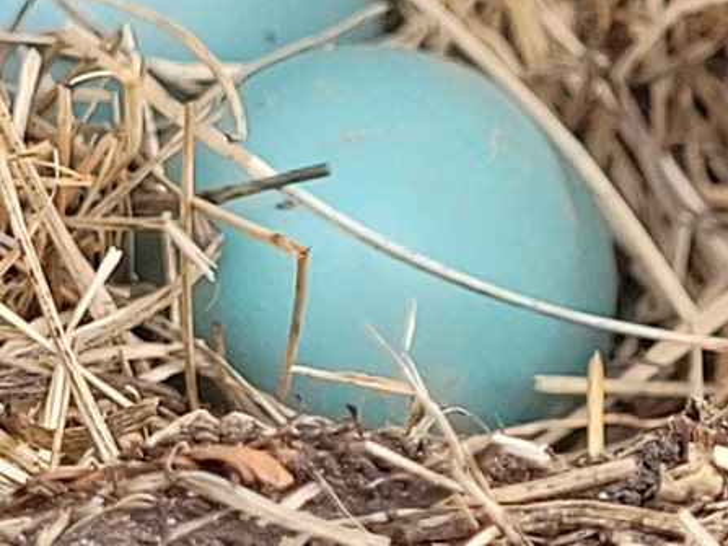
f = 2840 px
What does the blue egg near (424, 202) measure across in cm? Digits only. 2.0
